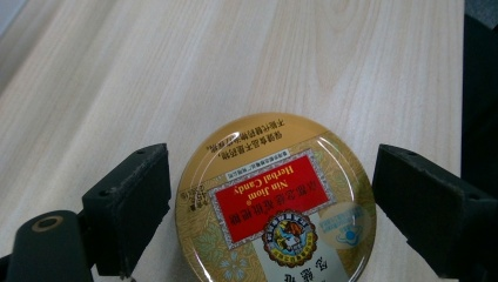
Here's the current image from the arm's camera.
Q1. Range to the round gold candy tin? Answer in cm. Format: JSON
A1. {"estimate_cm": 8.9}

